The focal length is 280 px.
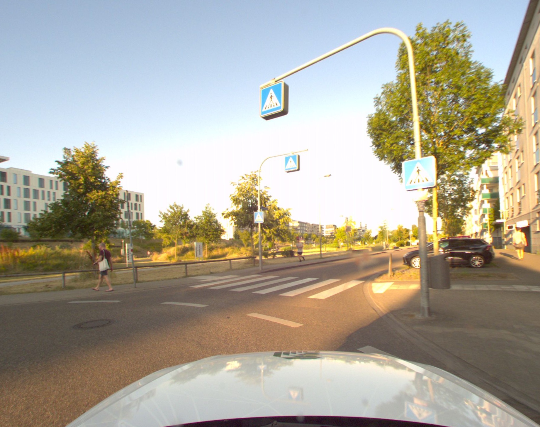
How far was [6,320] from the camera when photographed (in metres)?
6.82

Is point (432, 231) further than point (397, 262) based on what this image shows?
No

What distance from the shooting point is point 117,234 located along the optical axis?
1517cm

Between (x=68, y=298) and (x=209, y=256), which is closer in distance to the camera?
(x=68, y=298)

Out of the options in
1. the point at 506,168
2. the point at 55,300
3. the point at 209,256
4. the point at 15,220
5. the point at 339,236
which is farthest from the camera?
the point at 15,220

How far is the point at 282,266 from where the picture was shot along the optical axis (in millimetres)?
16726

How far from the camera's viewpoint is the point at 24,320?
652cm

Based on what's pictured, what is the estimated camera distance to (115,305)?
7.74 m

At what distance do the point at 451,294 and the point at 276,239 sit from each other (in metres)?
25.9

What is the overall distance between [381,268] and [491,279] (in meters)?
7.15

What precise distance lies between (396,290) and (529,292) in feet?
10.4

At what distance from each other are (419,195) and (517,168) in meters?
11.0

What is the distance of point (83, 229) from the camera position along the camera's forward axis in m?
14.8

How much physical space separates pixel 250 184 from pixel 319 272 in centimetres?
879

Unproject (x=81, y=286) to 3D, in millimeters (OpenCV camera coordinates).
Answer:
(-7691, 3012, 12147)

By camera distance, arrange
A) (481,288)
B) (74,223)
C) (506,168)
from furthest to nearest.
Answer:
(506,168) > (74,223) > (481,288)

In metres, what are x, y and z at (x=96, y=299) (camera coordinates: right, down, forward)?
(-5.21, 2.61, 8.86)

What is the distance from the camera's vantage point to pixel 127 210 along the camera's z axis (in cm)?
1136

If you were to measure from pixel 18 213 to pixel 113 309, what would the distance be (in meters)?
99.7

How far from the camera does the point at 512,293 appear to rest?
6529 mm

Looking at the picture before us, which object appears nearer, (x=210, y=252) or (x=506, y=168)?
(x=506, y=168)

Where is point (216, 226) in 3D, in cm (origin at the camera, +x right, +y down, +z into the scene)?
(-771, 208, 4251)

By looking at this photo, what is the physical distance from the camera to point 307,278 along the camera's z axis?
12.1m
